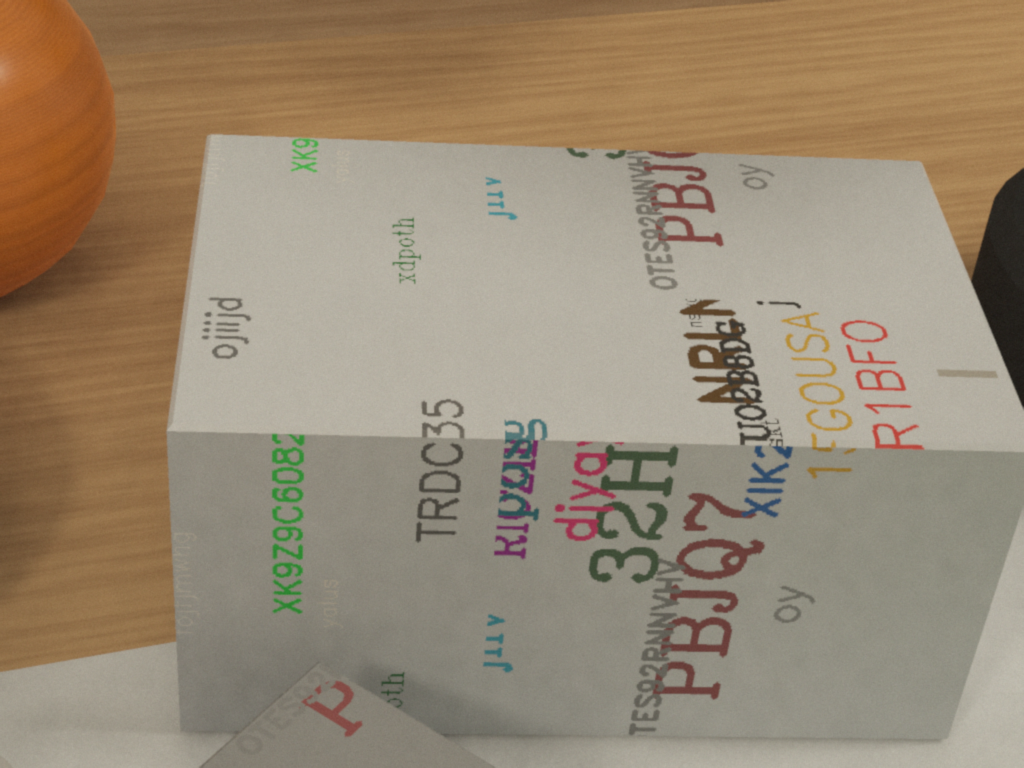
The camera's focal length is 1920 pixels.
Euclidean pixel <363, 146>–the box at <585, 440> (millimeters) = 83
camera-to-box at <585, 440> distance (millimeters) = 274
depth reading for pixel <1014, 375> (millimeters) = 379
excess range of pixel <775, 151> relative to pixel <360, 570> (millimeters) = 180
